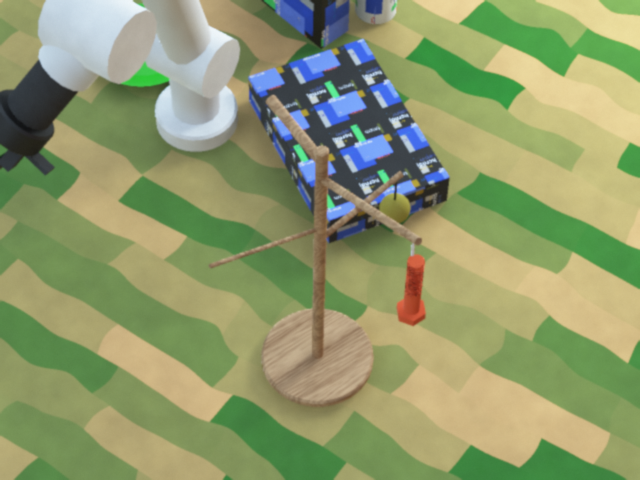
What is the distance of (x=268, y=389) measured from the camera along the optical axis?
7.642 feet

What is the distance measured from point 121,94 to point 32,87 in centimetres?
60.7

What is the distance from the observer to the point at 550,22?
273.2 centimetres

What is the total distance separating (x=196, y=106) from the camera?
99.20 inches

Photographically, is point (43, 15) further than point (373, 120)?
No

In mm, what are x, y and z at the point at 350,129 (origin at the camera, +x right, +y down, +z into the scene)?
(45, -163, 2523)

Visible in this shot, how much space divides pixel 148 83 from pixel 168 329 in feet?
1.44

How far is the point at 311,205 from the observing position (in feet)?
8.17

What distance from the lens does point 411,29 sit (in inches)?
107.06

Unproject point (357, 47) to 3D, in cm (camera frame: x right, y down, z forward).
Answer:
(5.7, -29.5, 261.8)

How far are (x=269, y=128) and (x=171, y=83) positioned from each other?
0.17 meters

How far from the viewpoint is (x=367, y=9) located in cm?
269.6

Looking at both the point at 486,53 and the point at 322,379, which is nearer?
the point at 322,379

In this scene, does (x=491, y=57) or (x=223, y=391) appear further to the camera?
(x=491, y=57)

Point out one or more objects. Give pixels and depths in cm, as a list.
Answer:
- ball [395,207]: 217.2 cm
- box [352,130]: 252.2 cm

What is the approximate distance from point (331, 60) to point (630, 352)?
63.9 centimetres

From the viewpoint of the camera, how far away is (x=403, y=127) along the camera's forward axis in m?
2.53

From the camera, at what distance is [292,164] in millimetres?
2513
